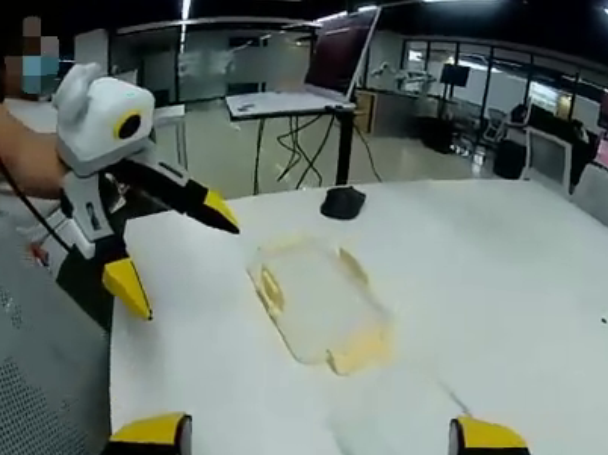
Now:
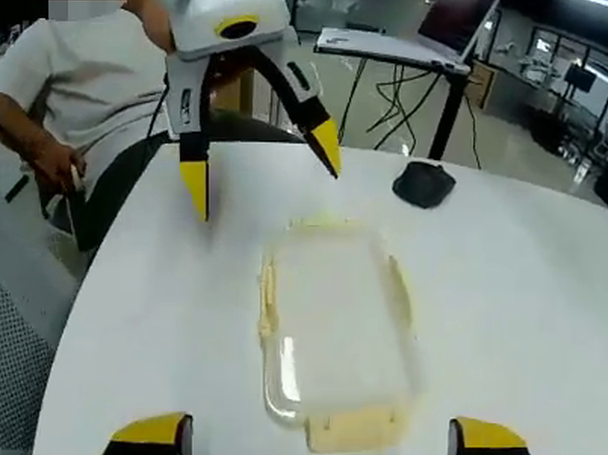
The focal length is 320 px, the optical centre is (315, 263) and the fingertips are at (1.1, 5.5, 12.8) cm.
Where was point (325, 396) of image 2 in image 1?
[331, 339]
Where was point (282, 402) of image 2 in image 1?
[303, 350]
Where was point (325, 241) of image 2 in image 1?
[289, 252]
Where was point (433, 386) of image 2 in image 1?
[400, 315]
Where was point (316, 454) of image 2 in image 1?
[341, 375]
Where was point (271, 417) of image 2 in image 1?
[299, 361]
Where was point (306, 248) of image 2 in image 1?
[278, 259]
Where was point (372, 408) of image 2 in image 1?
[367, 335]
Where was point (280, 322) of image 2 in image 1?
[280, 307]
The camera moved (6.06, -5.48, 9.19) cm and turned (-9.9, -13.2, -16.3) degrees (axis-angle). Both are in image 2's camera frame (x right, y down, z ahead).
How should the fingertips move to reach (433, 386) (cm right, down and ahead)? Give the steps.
Same point in image 1: (400, 315)
Lens distortion: too large to triangulate
Depth by eye ~ 20.7 cm
Right of the camera ~ 8.5 cm
Down from the camera ~ 8.8 cm
Offset = (right, down, depth) - fingertips = (8.5, 8.8, 20.7) - (1.1, 5.5, 12.8) = (7.4, 3.3, 7.9) cm
Would the fingertips close on that exact spot? no
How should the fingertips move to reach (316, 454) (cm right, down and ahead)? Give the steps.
Same point in image 1: (341, 375)
Lens distortion: too large to triangulate
Depth by eye ~ 16.8 cm
Right of the camera ~ 0.1 cm
Down from the camera ~ 11.5 cm
Offset = (right, down, depth) - fingertips = (0.1, 11.5, 16.8) - (1.1, 5.5, 12.8) = (-1.0, 6.0, 4.0) cm
Would the fingertips close on that exact spot? no
